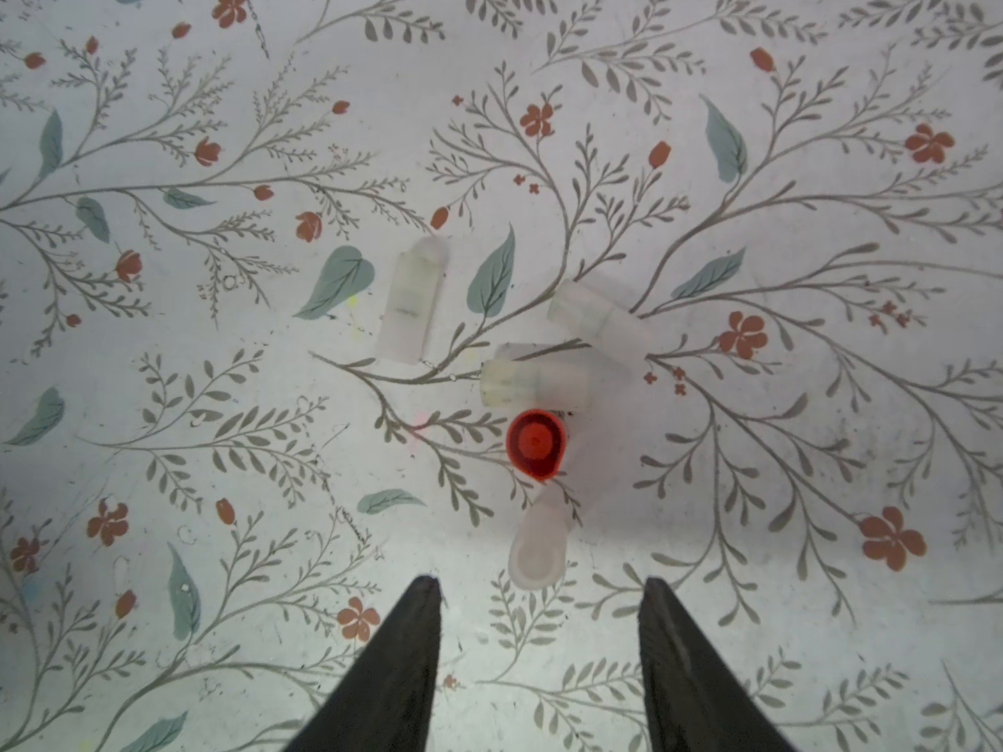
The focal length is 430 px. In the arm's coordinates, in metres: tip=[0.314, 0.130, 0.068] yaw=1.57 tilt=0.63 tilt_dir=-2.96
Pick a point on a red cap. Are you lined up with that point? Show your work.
Red cap: at (537, 430)
Spot straight below the gripper: (555, 539)
Offset right in the image ≈ -0.002 m
Offset up in the image ≈ 0.035 m
Image right, in the arm's axes = (cos(yaw), sin(yaw)) = (cos(1.57), sin(1.57)) = (0.001, 1.000)
Image up, in the arm's axes = (-sin(yaw), cos(yaw)) = (-1.000, 0.001)
Move = offset right * image right + offset up * image up = -0.002 * (0.001, 1.000) + 0.035 * (-1.000, 0.001) = (-0.035, -0.002) m
New position = tip + move = (0.314, 0.130) + (-0.035, -0.002) = (0.279, 0.128) m
Length of the move = sqrt((-0.035)^2 + (-0.002)^2) = 0.035 m
Lined up (within 0.02 m)? 0.035 >= 0.02, so no
